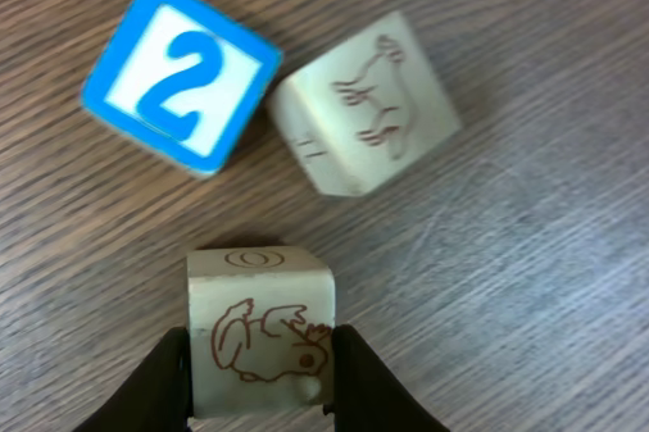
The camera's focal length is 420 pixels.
**Question:** To avoid crossing, the arm entering from the image's left edge should take which object, the bird cube @ x=361, y=110 or the blue-faced cube @ x=184, y=71?
A: the bird cube B: the blue-faced cube
**Answer:** B

**Question:** Which way should the wrist shift in the image, right or left, to go from hovering above the bird cube @ x=361, y=110 to hovering above the blue-faced cube @ x=184, y=71?
A: right B: left
**Answer:** B

